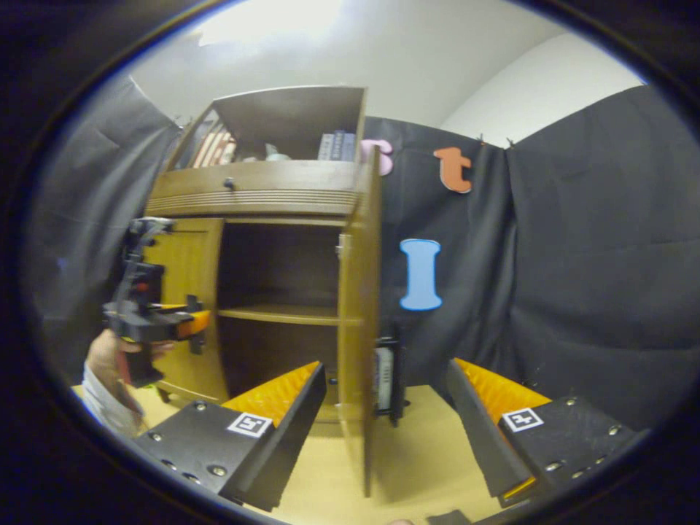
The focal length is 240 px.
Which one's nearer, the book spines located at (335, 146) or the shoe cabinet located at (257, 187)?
The shoe cabinet is in front.
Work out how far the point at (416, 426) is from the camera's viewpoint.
Approximately 48.4 centimeters.
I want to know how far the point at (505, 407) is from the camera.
The camera is 6.9 centimeters from the point at (505, 407).
